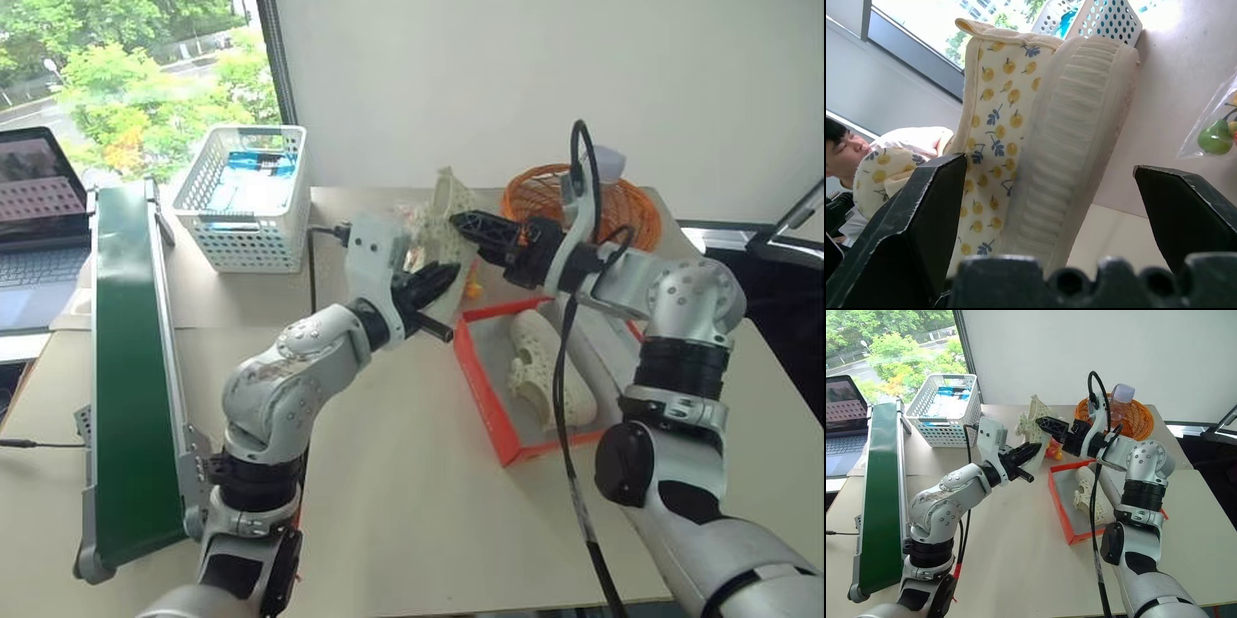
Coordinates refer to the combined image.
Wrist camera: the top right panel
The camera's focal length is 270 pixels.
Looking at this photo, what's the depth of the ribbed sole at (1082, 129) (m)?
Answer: approx. 0.093 m
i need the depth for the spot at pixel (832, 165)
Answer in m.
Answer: approx. 0.954 m
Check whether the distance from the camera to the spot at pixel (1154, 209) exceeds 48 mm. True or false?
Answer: true
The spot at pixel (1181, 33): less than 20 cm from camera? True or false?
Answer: false
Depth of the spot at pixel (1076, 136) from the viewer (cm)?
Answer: approx. 9.3 cm
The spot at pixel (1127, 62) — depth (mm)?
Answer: approx. 94 mm
